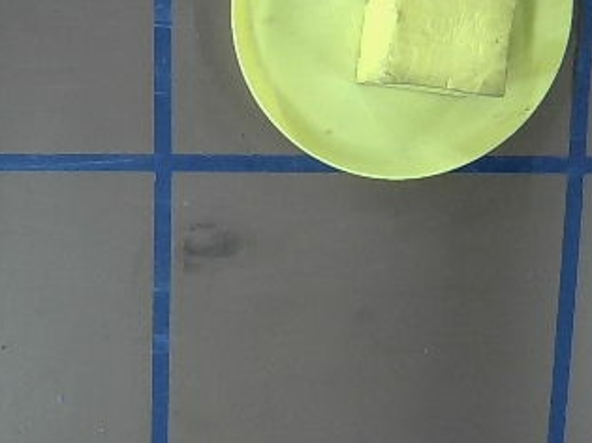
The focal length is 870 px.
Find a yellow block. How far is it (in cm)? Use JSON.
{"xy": [436, 30], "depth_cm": 42.8}
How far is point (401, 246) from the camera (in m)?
0.506
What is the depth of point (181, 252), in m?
0.505
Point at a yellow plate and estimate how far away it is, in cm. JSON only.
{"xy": [301, 12], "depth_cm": 48.3}
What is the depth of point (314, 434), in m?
0.521
